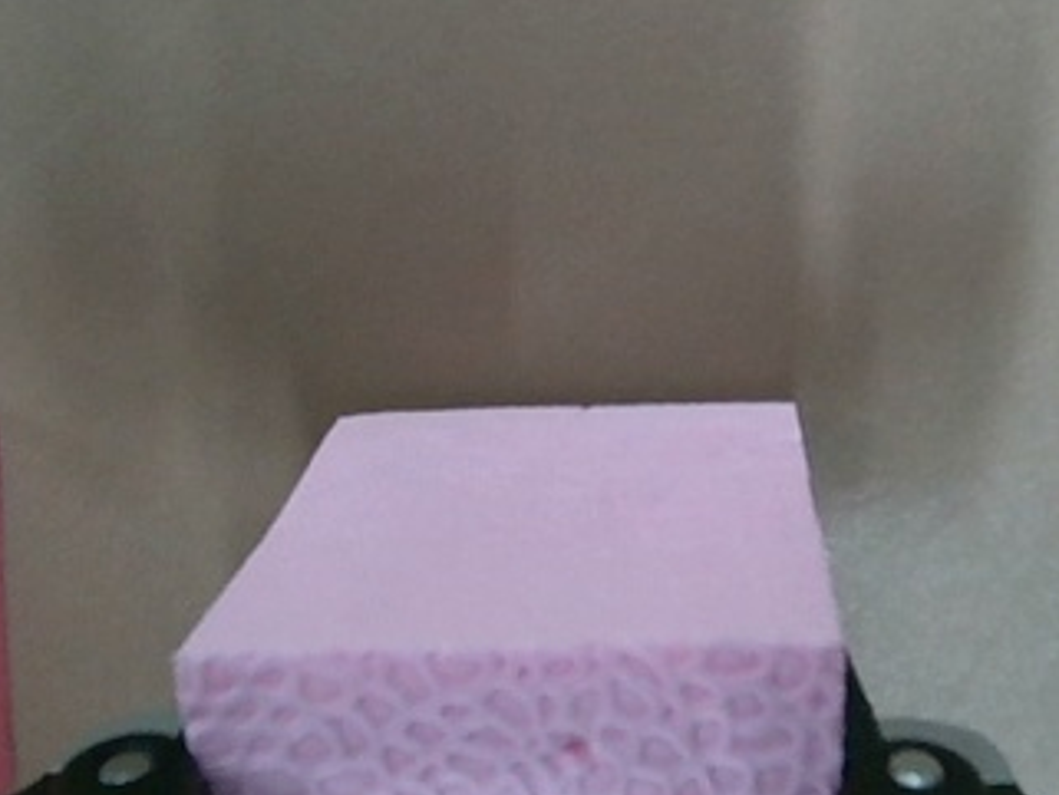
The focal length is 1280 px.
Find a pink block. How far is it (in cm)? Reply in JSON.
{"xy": [513, 687], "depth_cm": 11.2}
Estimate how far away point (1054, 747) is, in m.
0.175
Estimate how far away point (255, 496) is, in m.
0.177
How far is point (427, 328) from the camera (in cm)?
17.2
